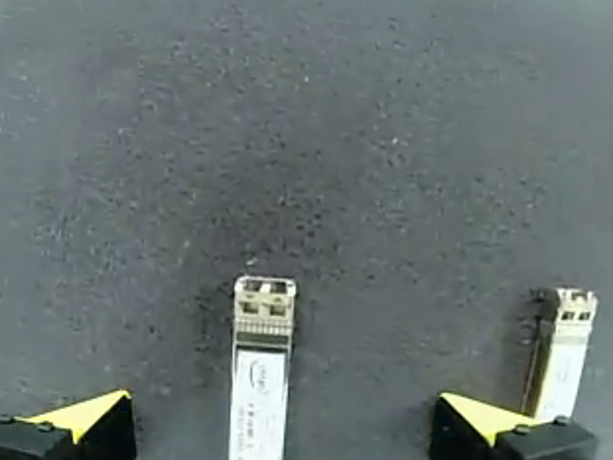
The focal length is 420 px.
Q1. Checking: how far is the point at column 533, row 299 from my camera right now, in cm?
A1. 10.1 cm

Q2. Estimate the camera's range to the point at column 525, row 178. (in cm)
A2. 10.4 cm

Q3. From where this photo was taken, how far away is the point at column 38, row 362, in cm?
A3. 9.7 cm

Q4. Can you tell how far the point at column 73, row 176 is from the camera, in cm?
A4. 10.2 cm

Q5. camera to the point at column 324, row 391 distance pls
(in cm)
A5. 9.8 cm

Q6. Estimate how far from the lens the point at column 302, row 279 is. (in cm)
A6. 10.1 cm

